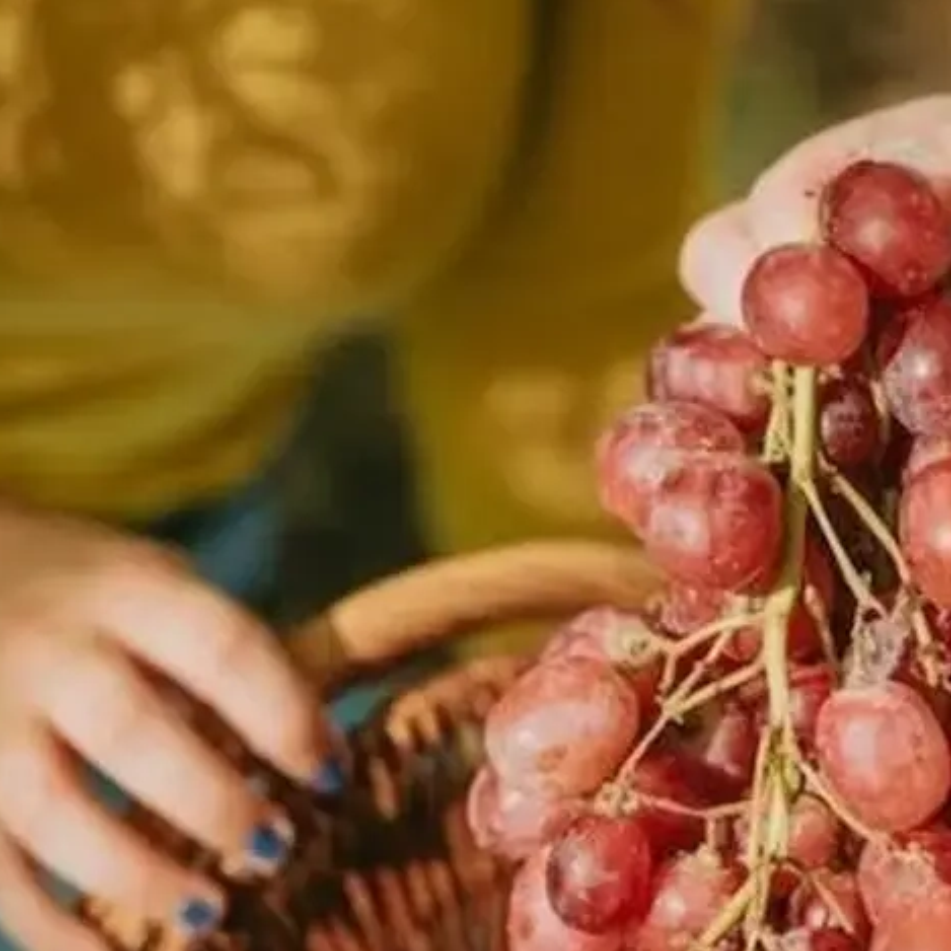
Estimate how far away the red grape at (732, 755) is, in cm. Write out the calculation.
Edges: (739, 702), (720, 793)
True span ≈ 2.0 cm
Apparent span = √((739 - 720)² + (793 - 702)²) = 93 px
Focal length ≈ 2880 px
Distance = focal length · true span / apparent span = 2880 · 2.0 / 93 = 61.9 cm
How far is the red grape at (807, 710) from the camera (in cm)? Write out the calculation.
Edges: (821, 663), (800, 748)
True span ≈ 1.8 cm
Apparent span = √((821 - 800)² + (748 - 663)²) = 88 px
Distance = focal length · true span / apparent span = 2880 · 1.8 / 88 = 58.9 cm
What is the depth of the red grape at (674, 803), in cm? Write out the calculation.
Edges: (667, 749), (667, 856)
True span ≈ 2.3 cm
Apparent span = 856 - 749 = 107 px
Distance = focal length · true span / apparent span = 2880 · 2.3 / 107 = 61.9 cm
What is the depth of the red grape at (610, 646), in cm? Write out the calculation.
Edges: (545, 644), (656, 690)
True span ≈ 2.6 cm
Apparent span = √((656 - 545)² + (690 - 644)²) = 120 px
Distance = focal length · true span / apparent span = 2880 · 2.6 / 120 = 62.4 cm
